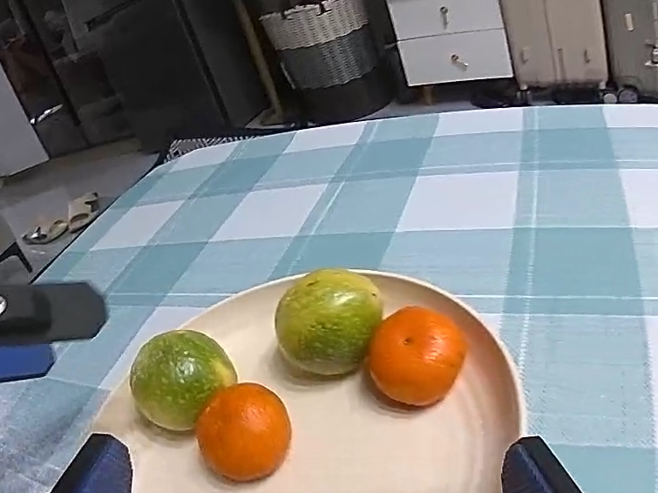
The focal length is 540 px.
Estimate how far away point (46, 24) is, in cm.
201.2
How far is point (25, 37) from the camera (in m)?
2.085
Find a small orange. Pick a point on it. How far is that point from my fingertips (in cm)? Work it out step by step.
Where the fingertips would meet: at (321, 454), depth ~ 12.9 cm
Small orange: at (240, 428), depth ~ 20.6 cm
Ahead = object depth - fingertip depth = 20.6 - 12.9 = 7.7 cm
Right of the fingertips ~ -3.1 cm
Down from the fingertips ~ 1.1 cm
Straight-line distance = sqrt(ahead**2 + right**2 + down**2) = sqrt(7.7**2 + (-3.1)**2 + 1.1**2) = 8.4 cm
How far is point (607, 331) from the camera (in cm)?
22.6
